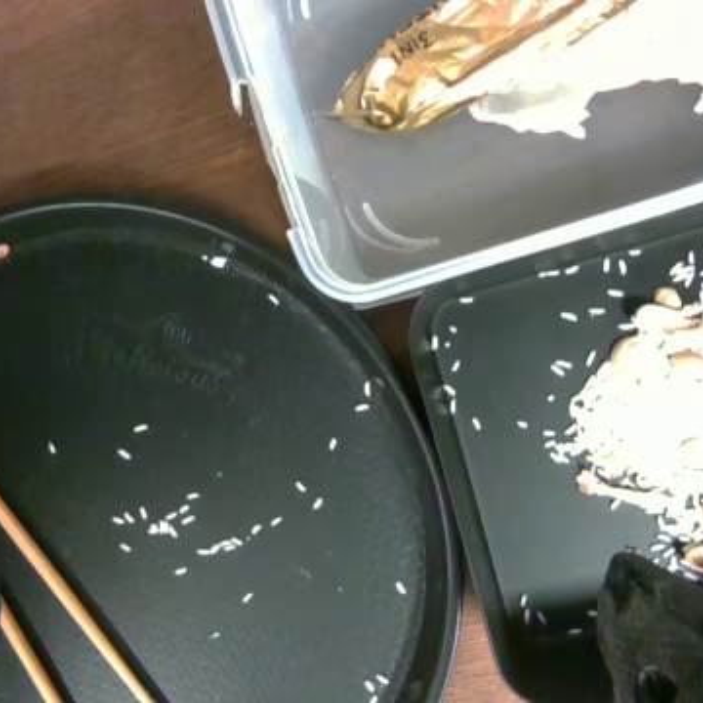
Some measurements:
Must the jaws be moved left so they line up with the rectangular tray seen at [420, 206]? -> No.
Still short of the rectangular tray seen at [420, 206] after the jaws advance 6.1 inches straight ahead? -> Yes.
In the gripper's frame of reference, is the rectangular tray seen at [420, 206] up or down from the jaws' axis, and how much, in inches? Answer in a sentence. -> The vertical component of the rectangular tray seen at [420, 206]'s offset from the gripper axis, in the wrist image, is 0.4 inches up.
